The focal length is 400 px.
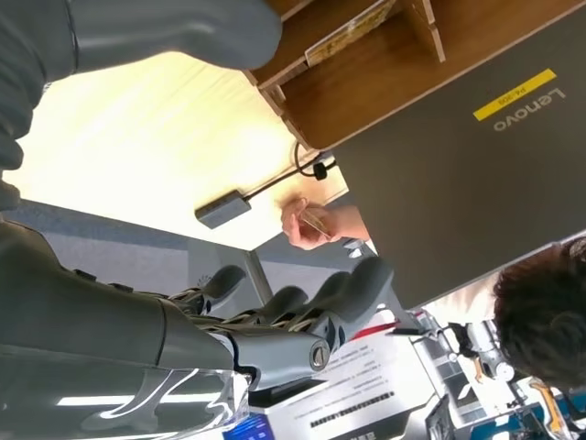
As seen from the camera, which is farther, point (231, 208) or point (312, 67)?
point (231, 208)

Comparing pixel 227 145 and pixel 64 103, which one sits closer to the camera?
pixel 64 103

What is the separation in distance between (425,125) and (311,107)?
188 millimetres

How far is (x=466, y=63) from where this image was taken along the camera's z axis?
0.241 m

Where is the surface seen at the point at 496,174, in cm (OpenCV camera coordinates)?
(18.0, -4.0, 35.0)

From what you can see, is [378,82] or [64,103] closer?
[378,82]

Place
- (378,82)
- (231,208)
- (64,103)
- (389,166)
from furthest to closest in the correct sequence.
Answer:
(231,208) → (389,166) → (64,103) → (378,82)

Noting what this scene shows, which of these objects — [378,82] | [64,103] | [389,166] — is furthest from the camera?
[389,166]

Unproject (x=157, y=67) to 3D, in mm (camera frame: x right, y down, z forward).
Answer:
(-113, -128, 329)

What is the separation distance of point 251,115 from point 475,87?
233 millimetres

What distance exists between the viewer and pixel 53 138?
0.344m

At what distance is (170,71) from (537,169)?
1.060ft

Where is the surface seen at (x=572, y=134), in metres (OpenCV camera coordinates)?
(0.233, -0.071, 0.330)

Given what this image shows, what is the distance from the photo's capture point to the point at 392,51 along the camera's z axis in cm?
26.4

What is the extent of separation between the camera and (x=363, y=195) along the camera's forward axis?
41.8 centimetres

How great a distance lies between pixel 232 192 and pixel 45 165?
0.237m

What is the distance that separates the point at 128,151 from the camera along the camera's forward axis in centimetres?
39.9

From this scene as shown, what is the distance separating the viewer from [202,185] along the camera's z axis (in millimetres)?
507

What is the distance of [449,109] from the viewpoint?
404 millimetres

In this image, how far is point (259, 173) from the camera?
1.778 ft

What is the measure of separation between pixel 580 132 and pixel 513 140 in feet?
0.162

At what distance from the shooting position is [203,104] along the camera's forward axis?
391mm

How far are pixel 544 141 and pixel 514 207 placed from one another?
0.066 meters
